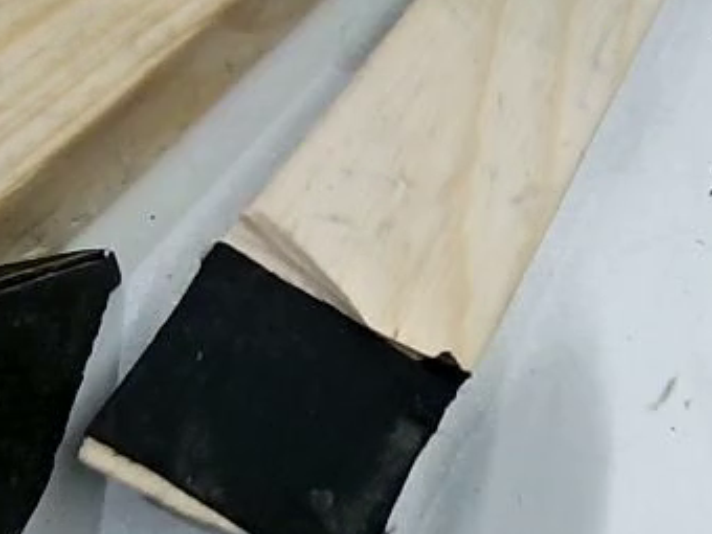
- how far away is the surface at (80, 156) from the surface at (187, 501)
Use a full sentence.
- The segment joining the surface at (187, 501) and the surface at (80, 156) has a length of 5.2 cm.
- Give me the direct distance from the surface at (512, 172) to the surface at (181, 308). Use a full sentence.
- Measured in 3D, the distance from the surface at (512, 172) to the surface at (181, 308) is 5.3 cm.
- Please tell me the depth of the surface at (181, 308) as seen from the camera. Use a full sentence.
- The camera sees the surface at (181, 308) at a depth of 9.0 cm.
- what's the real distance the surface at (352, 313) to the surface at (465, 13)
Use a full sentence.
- From the surface at (352, 313) to the surface at (465, 13) it is 5.6 cm.
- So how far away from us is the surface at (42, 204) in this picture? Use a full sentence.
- Looking through the camera, the surface at (42, 204) is about 9.9 cm away.
